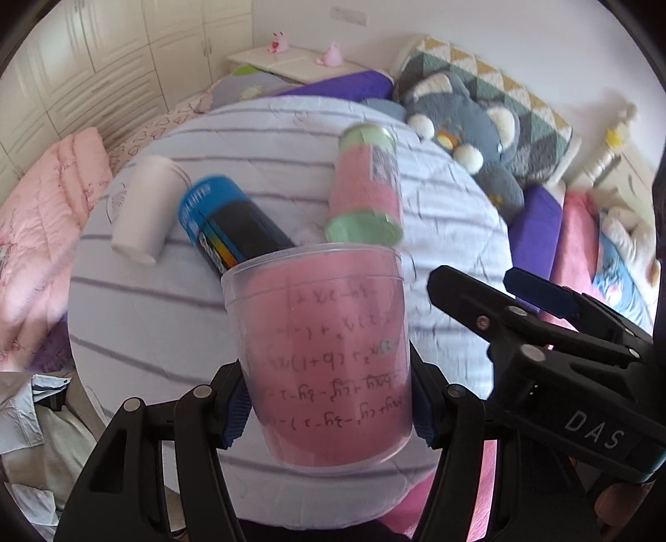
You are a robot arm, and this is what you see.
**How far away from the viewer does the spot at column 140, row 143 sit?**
about 95.1 cm

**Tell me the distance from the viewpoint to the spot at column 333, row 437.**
about 7.1 cm

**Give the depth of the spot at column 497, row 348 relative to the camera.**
about 6.4 cm

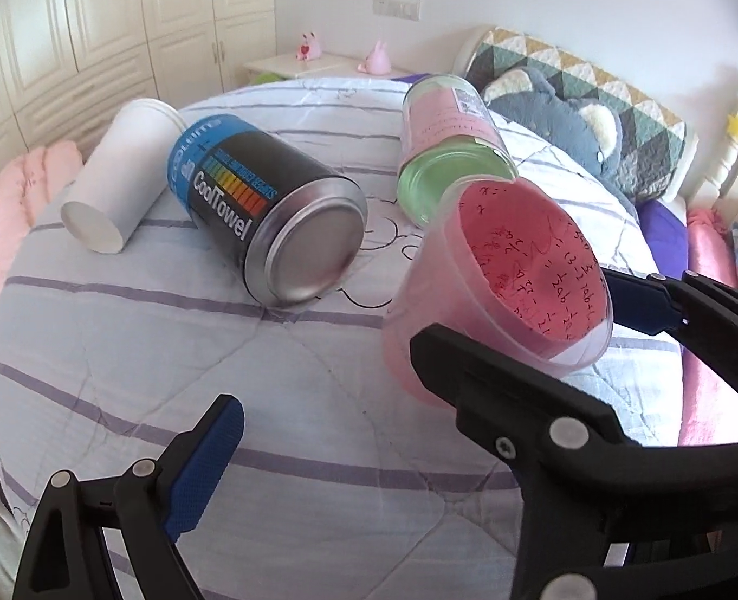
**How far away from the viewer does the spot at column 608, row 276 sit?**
about 9.8 cm

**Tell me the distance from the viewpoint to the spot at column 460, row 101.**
about 17.3 cm

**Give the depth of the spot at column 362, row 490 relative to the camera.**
about 10.6 cm

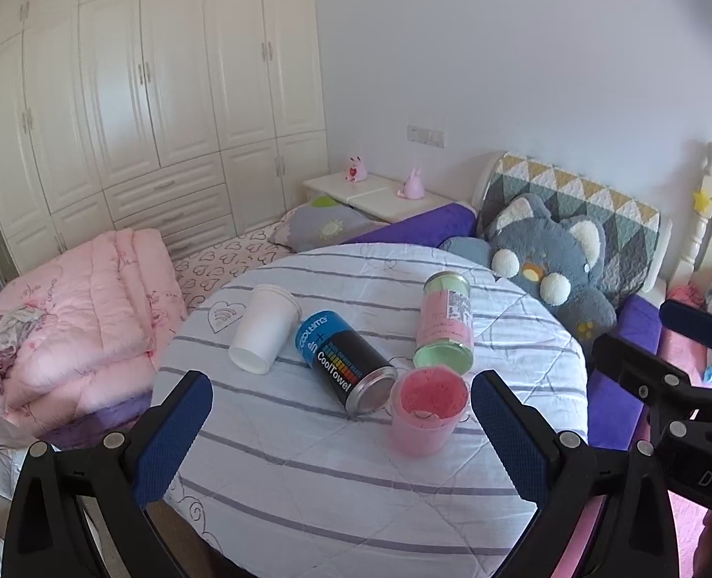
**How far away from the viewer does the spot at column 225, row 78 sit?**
about 150.8 cm

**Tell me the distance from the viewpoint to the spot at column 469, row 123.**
about 121.7 cm

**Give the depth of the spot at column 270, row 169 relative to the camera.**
about 200.7 cm

